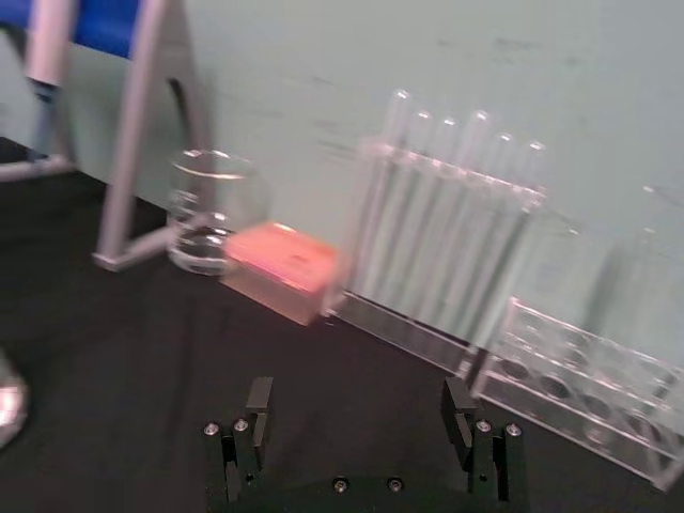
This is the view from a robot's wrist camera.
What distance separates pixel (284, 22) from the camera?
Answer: Approx. 43.0 centimetres
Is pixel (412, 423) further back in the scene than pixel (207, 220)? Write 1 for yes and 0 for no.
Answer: 0
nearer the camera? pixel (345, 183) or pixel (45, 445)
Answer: Pixel (45, 445)
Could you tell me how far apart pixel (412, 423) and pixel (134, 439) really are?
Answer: Approx. 20.0 centimetres
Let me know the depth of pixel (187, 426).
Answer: Approx. 28.8 centimetres
